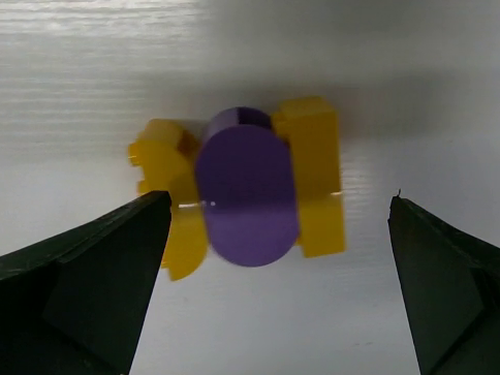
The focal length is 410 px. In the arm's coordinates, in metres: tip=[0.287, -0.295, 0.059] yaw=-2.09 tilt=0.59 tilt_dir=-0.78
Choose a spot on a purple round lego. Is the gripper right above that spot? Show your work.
Purple round lego: at (248, 196)
Where the gripper would land: (272, 190)
Gap right in the picture ≈ -0.010 m
Gap up in the picture ≈ -0.002 m
Picture right, in the arm's axes = (cos(yaw), sin(yaw)) = (cos(-2.09), sin(-2.09)) = (-0.496, -0.868)
Picture up, in the arm's axes = (-sin(yaw), cos(yaw)) = (0.868, -0.496)
Move = gap right × picture right + gap up × picture up = -0.010 × (-0.496, -0.868) + (-0.002) × (0.868, -0.496) = (0.003, 0.010) m
Target = tip + move = (0.287, -0.295) + (0.003, 0.010) = (0.290, -0.285) m
Length of the move = √(0.003² + 0.010²) = 0.010 m
Lined up (within 0.02 m)? 0.010 < 0.02, so yes
